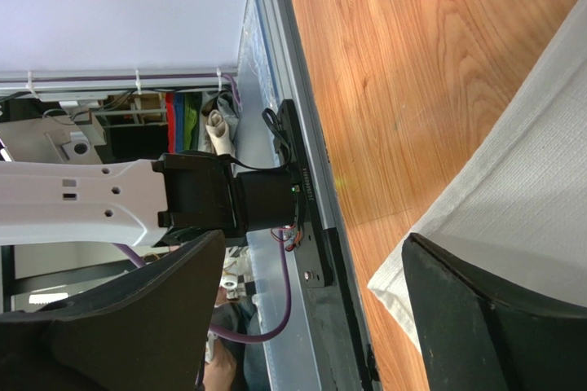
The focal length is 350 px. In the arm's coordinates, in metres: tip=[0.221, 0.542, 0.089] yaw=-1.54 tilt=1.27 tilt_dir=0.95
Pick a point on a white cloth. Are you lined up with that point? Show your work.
White cloth: at (548, 212)
Spot straight below the gripper: (435, 215)
Error right in the picture ≈ 0.051 m
Error up in the picture ≈ 0.016 m
Picture right, in the arm's axes = (cos(yaw), sin(yaw)) = (cos(-1.54), sin(-1.54)) = (0.031, -1.000)
Picture up, in the arm's axes = (-sin(yaw), cos(yaw)) = (1.000, 0.031)
Move = error right × picture right + error up × picture up = 0.051 × (0.031, -1.000) + 0.016 × (1.000, 0.031) = (0.018, -0.051) m
New position = tip + move = (0.221, 0.542) + (0.018, -0.051) = (0.239, 0.491) m
Length of the move = √(0.018² + (-0.051)²) = 0.054 m
Lined up (within 0.02 m)? 0.054 ≥ 0.02, so no
